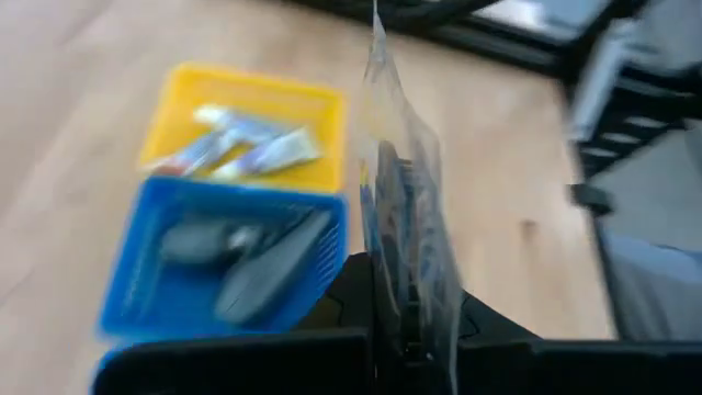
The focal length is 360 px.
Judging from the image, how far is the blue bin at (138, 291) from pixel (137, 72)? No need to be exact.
The distance is about 23 cm.
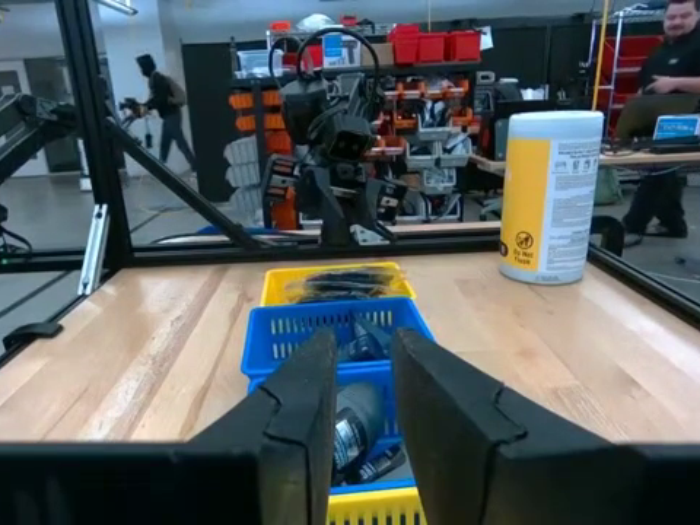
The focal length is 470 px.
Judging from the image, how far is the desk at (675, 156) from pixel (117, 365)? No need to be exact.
The distance is about 258 cm.
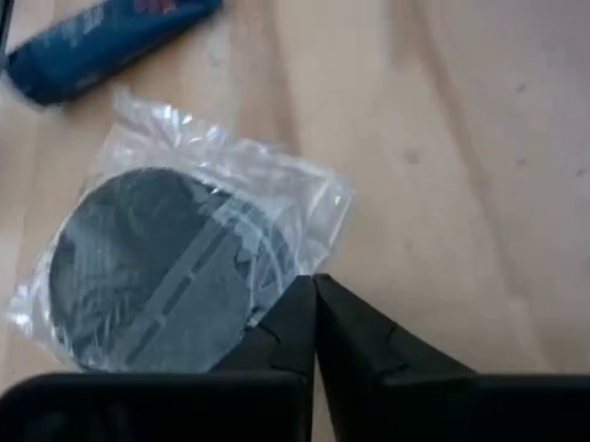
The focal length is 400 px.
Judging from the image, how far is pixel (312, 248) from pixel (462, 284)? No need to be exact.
The distance is about 4 cm.
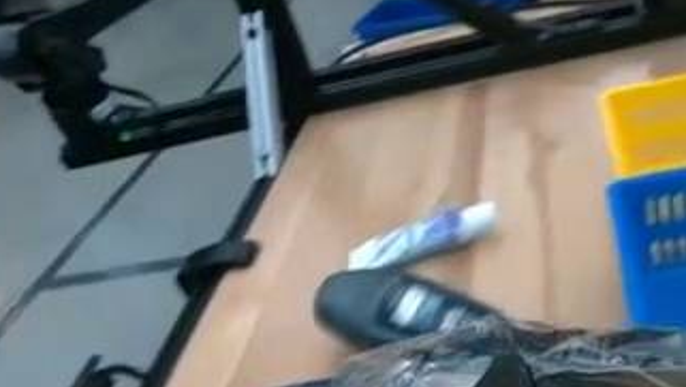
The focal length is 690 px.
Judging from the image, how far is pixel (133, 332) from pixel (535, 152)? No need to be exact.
The distance is about 188 cm.
